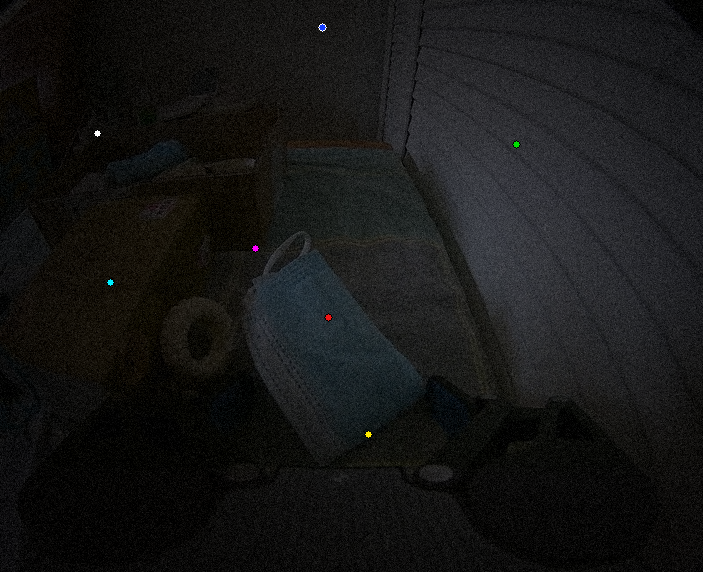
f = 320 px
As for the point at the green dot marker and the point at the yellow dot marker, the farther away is the point at the green dot marker.
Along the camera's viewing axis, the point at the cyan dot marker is five inches out.
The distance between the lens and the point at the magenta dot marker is nine inches.
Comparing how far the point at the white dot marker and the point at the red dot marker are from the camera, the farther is the point at the white dot marker.
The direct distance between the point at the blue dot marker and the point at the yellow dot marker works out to thirty-six inches.
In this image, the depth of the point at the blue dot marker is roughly twenty-five inches.
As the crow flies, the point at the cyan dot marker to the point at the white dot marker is thirty-three inches.
